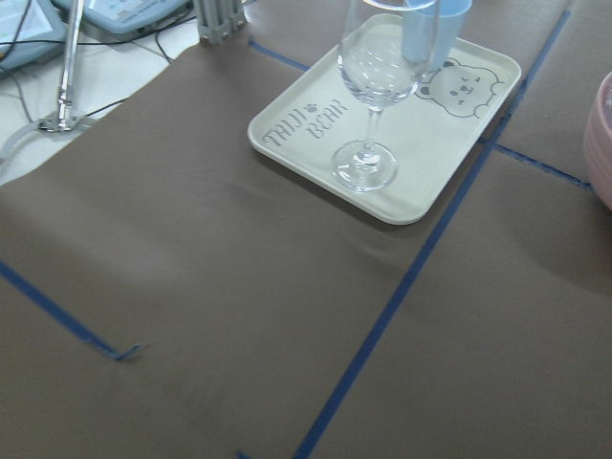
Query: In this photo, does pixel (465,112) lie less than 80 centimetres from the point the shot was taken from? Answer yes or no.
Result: Yes
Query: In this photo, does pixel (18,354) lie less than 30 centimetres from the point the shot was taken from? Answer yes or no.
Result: No
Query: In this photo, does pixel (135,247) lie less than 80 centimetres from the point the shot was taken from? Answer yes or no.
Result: Yes
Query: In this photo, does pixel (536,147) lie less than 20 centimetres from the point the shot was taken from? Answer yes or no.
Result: No
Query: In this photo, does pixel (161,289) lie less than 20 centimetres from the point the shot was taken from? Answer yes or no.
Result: No
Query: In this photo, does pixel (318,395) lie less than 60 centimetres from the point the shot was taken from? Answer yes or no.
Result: Yes
